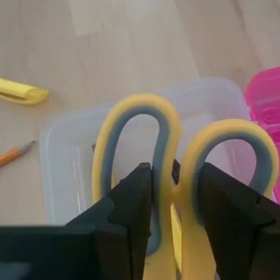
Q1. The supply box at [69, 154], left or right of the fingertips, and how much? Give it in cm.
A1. I'd say 7.2 centimeters to the left.

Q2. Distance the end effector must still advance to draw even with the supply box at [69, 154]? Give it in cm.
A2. About 8.0 centimeters along the axis.

